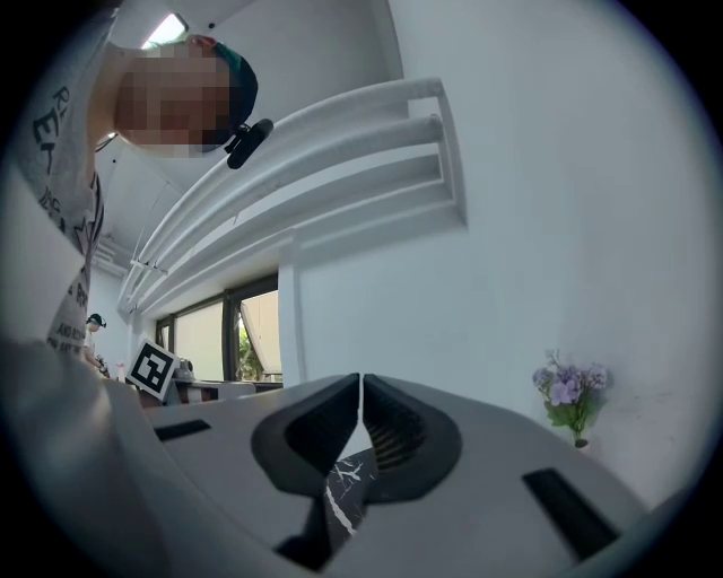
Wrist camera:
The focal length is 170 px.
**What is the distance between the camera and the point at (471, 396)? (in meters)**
Roughly 0.560m.

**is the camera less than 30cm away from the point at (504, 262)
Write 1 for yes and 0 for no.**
0

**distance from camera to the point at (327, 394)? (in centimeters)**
Depth: 7.6cm.

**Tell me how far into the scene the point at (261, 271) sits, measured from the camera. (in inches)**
The point at (261, 271) sits about 48.0in away.

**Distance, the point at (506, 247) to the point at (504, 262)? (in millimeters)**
Straight line: 61mm.

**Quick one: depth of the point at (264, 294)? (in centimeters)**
I'd estimate 137.7cm.

